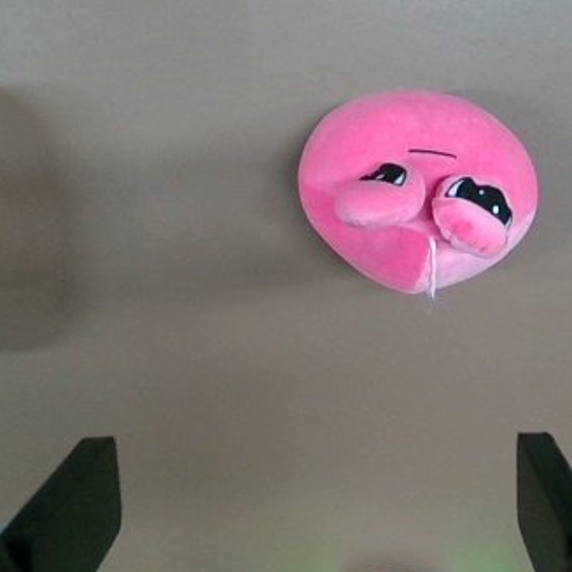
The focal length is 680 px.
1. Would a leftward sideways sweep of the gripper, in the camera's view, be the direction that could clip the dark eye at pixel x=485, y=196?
no
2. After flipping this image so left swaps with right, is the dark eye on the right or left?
left
